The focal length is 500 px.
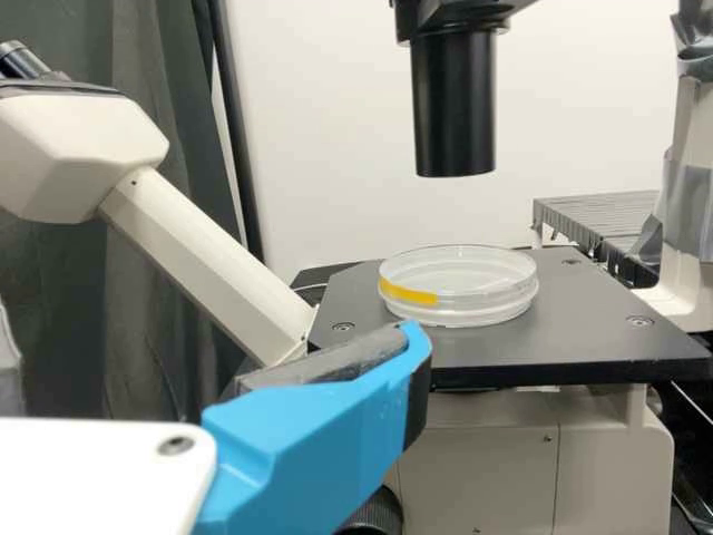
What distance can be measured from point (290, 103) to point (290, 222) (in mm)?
273

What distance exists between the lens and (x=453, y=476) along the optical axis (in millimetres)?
301

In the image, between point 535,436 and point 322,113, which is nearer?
point 535,436

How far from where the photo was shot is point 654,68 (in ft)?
3.454

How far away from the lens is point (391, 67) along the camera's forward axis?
1097mm

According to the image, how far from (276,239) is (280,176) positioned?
15.1 cm

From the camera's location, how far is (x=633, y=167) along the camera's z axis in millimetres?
1108

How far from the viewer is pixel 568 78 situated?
107.0 cm

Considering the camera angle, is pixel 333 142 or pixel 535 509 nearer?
pixel 535 509

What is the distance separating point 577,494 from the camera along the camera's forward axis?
0.973 ft

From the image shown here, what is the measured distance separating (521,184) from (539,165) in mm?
55

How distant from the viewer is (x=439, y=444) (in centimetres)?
29.7

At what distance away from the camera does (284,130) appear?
115.4 centimetres

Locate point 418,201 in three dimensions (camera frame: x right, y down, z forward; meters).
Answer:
(0.152, -0.145, 1.163)

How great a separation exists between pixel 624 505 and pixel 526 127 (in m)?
0.945

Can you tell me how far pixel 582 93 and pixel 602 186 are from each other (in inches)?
8.21

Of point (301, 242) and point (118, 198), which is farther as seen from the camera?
point (301, 242)

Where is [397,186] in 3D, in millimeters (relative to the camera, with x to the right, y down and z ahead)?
(103, -178, 1160)

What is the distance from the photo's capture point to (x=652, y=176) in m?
1.110

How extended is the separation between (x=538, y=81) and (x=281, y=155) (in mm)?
587

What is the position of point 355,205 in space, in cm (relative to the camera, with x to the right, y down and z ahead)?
(0.7, -13.7, 118.1)
